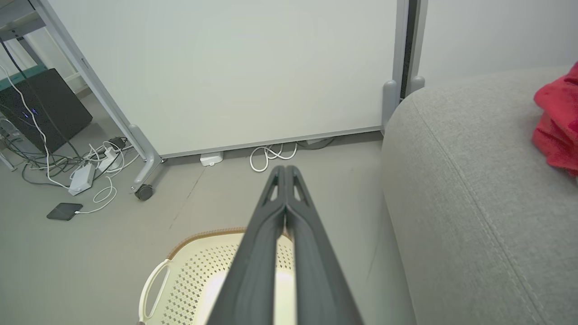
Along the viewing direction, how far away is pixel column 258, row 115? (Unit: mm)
It's 783 millimetres away.
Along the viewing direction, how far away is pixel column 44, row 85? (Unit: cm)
150.5 centimetres from the camera.
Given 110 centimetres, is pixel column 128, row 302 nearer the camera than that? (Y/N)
Y
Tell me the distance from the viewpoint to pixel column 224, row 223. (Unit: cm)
Maybe 69.2 centimetres.
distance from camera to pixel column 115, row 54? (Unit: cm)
It's about 67.7 centimetres away.
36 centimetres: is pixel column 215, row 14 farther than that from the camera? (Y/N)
Y
